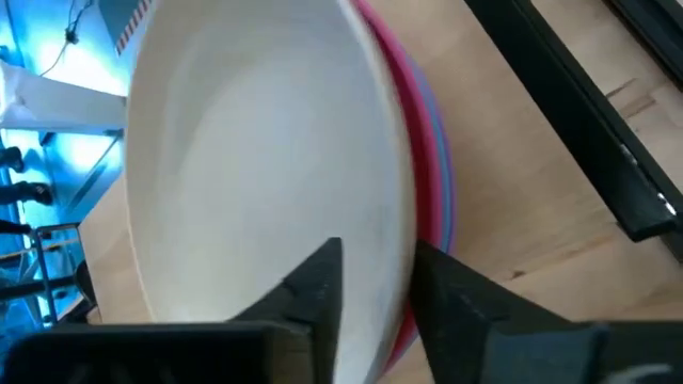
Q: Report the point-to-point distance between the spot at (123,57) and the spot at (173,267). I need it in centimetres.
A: 268.4
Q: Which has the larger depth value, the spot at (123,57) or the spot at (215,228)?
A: spot at (123,57)
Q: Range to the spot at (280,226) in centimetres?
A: 17.3
